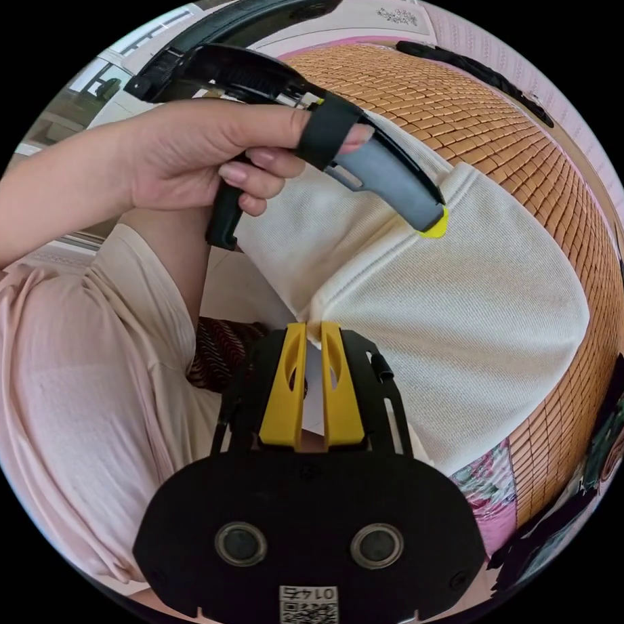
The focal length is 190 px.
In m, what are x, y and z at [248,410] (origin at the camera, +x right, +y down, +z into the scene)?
(-0.025, 0.038, 0.064)

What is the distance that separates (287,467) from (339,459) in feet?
0.050

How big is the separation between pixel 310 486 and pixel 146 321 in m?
0.225

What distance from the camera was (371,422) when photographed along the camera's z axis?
0.197ft

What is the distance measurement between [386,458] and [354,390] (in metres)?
0.032

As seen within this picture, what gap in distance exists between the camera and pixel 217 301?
0.857 metres

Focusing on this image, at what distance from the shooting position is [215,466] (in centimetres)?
4.0

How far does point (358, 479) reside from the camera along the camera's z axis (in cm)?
3.9

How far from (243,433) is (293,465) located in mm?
23

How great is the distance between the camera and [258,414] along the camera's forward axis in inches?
2.48

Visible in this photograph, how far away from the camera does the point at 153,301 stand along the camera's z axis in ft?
0.586

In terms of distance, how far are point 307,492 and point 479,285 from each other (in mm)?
182

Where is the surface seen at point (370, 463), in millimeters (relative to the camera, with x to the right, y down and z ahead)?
(17, 44, 42)

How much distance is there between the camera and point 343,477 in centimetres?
3.9

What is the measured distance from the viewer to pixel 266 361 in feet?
0.286

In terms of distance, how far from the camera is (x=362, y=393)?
71 millimetres

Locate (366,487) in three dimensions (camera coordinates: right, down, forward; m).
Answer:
(0.015, 0.048, 0.036)
